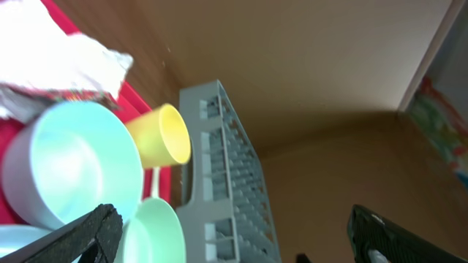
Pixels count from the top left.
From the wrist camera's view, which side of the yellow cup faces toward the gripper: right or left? right
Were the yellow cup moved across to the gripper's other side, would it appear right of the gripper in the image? yes
